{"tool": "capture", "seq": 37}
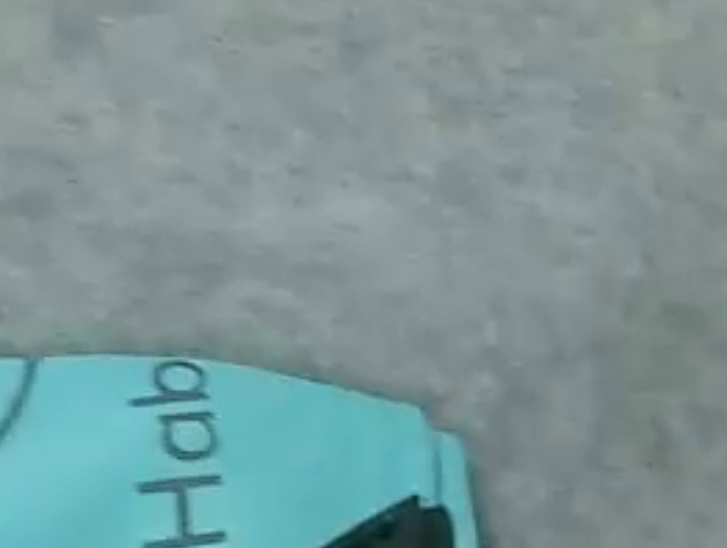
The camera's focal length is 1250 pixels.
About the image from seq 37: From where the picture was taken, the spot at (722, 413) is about 365 mm away.
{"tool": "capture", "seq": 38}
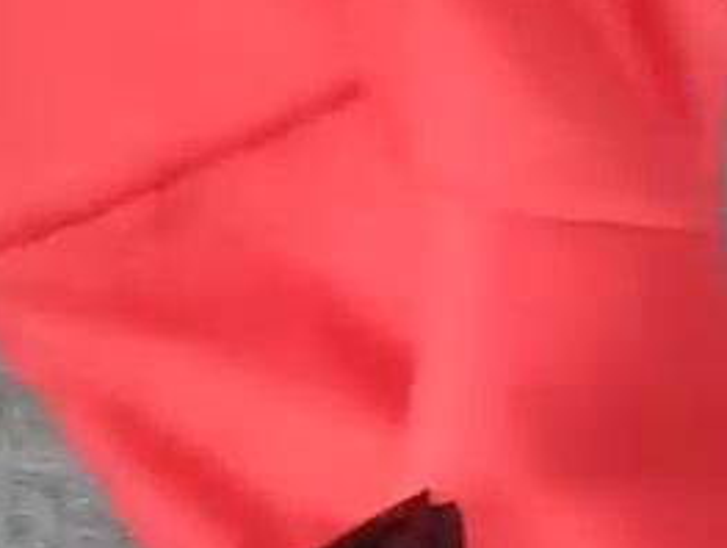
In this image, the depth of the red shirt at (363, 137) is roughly 154 mm.
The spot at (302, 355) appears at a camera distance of 166 mm.
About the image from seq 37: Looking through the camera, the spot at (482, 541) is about 331 mm away.
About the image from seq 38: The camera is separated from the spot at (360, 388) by 165 mm.
